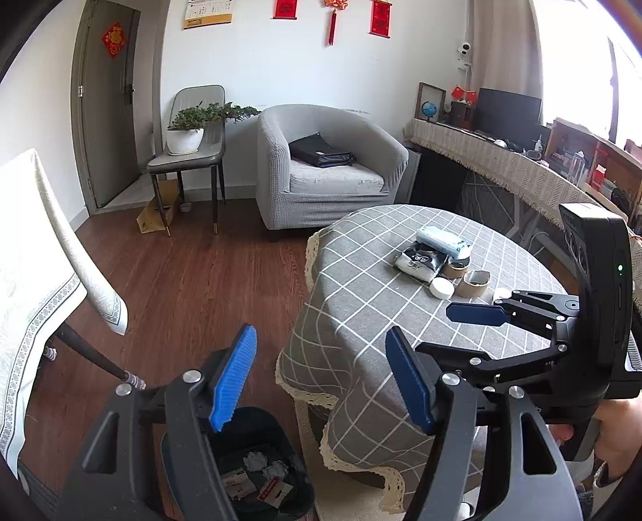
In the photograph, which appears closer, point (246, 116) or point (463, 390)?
point (463, 390)

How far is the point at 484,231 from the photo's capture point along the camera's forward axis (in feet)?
1.46

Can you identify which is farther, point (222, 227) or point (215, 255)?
point (222, 227)

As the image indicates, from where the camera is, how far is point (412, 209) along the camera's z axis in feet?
1.52

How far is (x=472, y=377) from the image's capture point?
11.1 cm

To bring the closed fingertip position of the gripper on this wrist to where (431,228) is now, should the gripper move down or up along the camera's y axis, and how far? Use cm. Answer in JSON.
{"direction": "up", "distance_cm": 8.8}

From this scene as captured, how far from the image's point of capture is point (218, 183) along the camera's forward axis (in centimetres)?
152.8

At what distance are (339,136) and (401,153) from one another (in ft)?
1.49

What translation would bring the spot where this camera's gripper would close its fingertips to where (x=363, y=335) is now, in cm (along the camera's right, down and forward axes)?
(4.1, 3.0, 8.7)

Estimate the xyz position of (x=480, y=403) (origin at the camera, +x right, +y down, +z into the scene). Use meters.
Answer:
(0.061, 0.052, 0.067)

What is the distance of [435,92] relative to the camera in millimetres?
1342

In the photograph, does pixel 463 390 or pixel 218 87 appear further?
pixel 218 87

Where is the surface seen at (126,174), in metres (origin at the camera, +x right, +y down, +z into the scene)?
(-1.954, -0.919, 1.805)

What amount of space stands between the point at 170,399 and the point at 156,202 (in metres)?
1.78

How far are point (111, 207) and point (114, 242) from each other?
2.231ft

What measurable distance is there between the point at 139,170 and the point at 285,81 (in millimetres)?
1946

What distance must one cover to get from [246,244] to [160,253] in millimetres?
475

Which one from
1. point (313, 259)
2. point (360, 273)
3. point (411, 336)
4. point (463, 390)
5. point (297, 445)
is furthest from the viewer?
point (297, 445)

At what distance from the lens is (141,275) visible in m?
0.95

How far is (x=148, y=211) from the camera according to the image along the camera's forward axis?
4.194 ft

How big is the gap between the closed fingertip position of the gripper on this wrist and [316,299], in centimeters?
13.6

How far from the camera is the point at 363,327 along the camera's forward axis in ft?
0.74

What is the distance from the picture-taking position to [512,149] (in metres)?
0.87

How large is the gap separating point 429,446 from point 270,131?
1097 millimetres

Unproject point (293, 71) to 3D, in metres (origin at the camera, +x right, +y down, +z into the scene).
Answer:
(-0.156, -1.212, 1.180)

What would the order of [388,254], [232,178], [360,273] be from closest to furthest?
1. [360,273]
2. [388,254]
3. [232,178]

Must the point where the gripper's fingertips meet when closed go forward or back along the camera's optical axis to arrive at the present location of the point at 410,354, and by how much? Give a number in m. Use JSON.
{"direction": "back", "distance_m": 0.038}
